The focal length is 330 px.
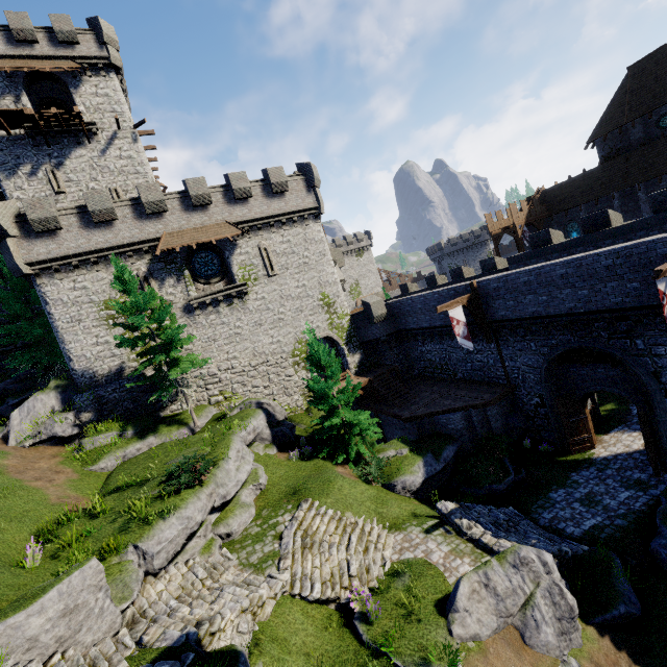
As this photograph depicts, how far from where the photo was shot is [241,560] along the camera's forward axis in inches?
478

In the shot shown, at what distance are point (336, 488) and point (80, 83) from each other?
34.6 metres

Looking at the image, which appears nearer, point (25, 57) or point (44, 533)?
point (44, 533)

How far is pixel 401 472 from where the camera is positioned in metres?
16.9

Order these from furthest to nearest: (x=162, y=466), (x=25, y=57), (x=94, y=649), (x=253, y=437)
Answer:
(x=25, y=57) > (x=253, y=437) > (x=162, y=466) > (x=94, y=649)

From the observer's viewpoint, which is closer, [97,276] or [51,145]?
[97,276]

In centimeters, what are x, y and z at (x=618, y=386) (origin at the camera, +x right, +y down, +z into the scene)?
(1448, 267, 1694)

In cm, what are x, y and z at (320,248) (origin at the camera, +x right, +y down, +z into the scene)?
(-109, -708, 2778)

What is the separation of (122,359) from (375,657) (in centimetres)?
2052

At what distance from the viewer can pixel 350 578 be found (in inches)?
446

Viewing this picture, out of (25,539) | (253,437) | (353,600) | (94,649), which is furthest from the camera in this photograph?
(253,437)

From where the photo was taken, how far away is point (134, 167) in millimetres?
27094

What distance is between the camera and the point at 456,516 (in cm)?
1353

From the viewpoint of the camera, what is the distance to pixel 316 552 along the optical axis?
474 inches

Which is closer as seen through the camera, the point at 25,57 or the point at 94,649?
the point at 94,649

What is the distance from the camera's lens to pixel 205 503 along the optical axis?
1308 cm

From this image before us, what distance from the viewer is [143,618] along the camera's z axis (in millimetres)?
8922

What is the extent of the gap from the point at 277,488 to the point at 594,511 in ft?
46.2

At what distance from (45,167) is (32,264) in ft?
34.0

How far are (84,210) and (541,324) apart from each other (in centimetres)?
2763

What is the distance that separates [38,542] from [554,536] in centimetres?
1929

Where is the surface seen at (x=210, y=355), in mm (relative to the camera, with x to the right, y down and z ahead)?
(-8778, 1593, 23703)

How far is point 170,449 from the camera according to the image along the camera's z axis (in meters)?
17.0
